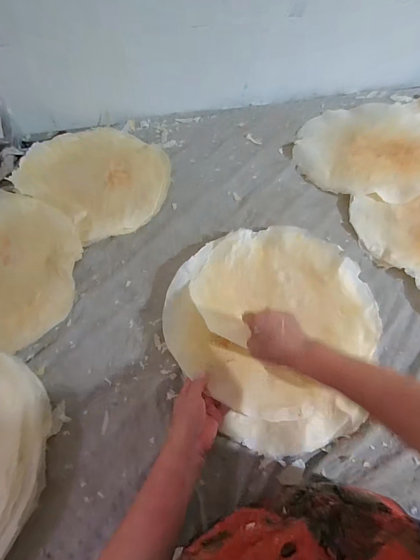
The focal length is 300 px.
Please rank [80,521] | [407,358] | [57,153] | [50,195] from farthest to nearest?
[57,153]
[50,195]
[407,358]
[80,521]

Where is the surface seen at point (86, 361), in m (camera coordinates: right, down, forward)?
(-0.231, 0.152, 0.572)

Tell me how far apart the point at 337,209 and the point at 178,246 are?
0.39 meters

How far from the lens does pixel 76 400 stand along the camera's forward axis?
21.40 inches

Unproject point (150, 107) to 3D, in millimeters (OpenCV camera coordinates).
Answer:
(-177, -515, 900)

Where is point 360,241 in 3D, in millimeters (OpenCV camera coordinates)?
(341, -87, 689)

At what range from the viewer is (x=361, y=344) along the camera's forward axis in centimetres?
58.1

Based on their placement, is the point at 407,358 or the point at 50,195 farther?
the point at 50,195

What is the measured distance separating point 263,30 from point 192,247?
0.62 metres

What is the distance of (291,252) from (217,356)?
0.27 meters

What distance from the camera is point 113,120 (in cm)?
88.7

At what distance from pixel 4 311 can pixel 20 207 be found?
26.7cm

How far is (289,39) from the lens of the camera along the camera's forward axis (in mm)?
816

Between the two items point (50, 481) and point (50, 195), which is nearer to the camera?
point (50, 481)

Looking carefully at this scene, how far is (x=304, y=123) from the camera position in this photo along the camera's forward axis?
0.88 m

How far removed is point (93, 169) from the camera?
79.8 centimetres

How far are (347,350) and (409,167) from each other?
516 millimetres

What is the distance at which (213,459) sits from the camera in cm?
50.4

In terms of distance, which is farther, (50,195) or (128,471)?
(50,195)

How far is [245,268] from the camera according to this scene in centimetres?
64.2

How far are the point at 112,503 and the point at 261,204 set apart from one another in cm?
64.7

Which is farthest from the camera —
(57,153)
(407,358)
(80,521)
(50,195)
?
(57,153)

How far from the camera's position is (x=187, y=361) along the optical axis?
53.4 cm
